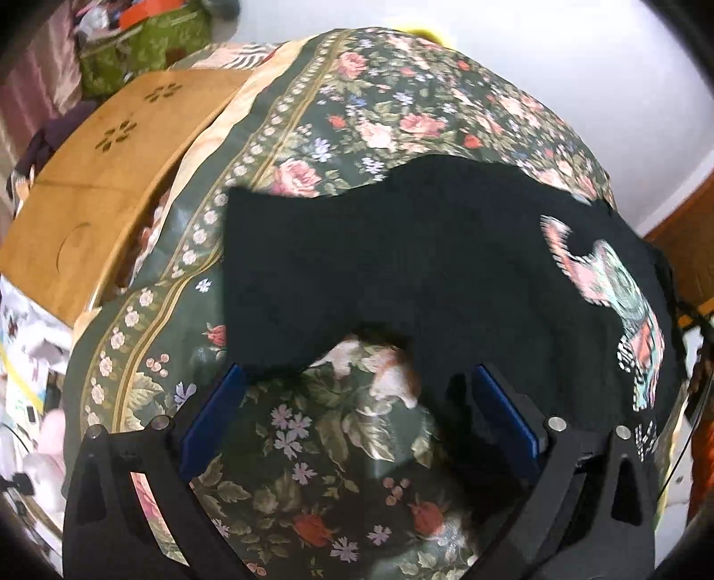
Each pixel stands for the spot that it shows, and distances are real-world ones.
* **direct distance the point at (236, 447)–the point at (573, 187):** 62 cm.
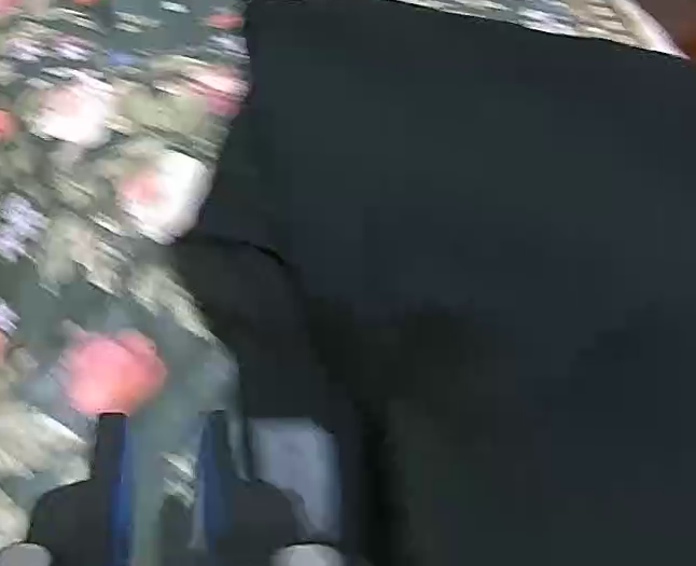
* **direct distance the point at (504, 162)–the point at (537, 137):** 3 cm.
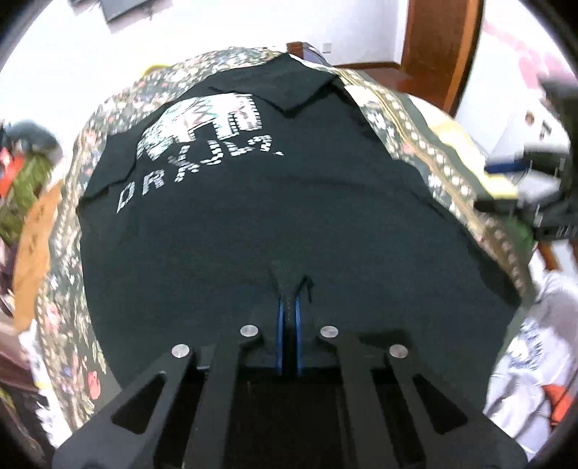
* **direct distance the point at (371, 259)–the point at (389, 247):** 2 cm.
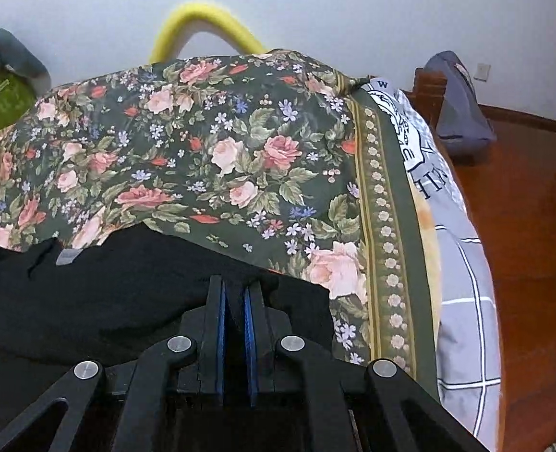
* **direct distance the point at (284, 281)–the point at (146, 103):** 41 cm.
